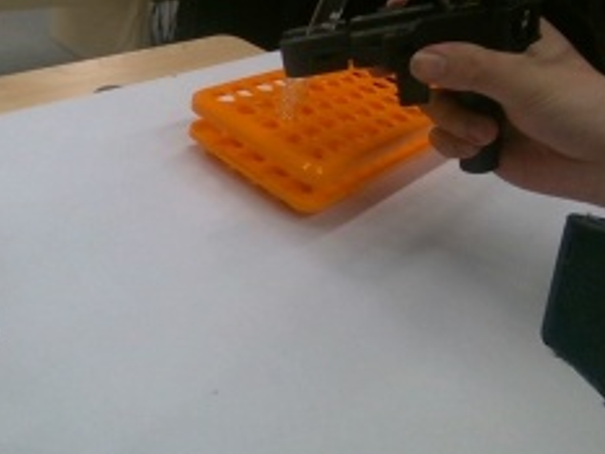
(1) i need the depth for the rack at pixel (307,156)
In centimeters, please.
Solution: The distance between the lens and the rack at pixel (307,156) is 37.4cm.
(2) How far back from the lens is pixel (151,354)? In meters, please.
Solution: The range from the camera to pixel (151,354) is 0.271m.
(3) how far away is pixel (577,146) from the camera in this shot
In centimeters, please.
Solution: Pixel (577,146) appears at a camera distance of 33.6cm.
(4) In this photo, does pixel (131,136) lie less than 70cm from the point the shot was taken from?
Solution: yes
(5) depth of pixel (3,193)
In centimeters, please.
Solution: Pixel (3,193) sits 33.6cm from the camera.
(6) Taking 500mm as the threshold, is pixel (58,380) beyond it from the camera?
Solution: no
